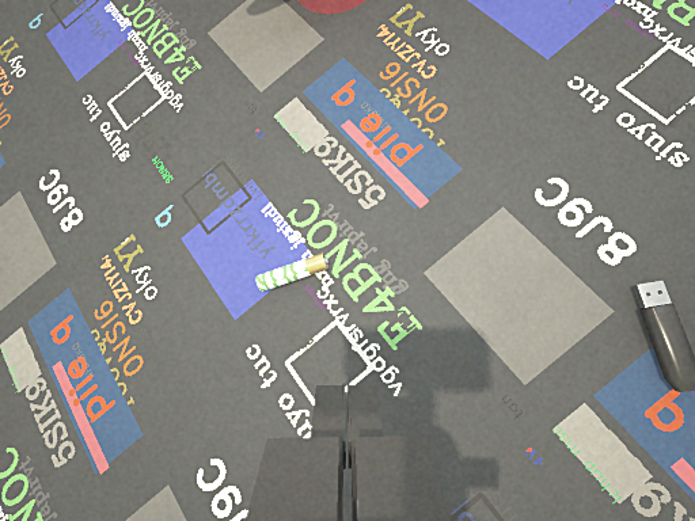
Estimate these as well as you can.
Distance of the USB stick seen at (667,335) from the lens, in metres?
Answer:
0.176
Can you tell how far the surface at (185,411) is from the camera, in metres?
Answer:
0.224
What's the spatial distance between the surface at (562,191) and the battery seen at (292,272), in metres?
Answer:
0.163
Give me the depth of the battery seen at (292,272). I need it in metres.
Answer:
0.220
Is the gap between the camera and the surface at (517,341) smaller than 0.3 m? Return a boolean.
Answer:
true
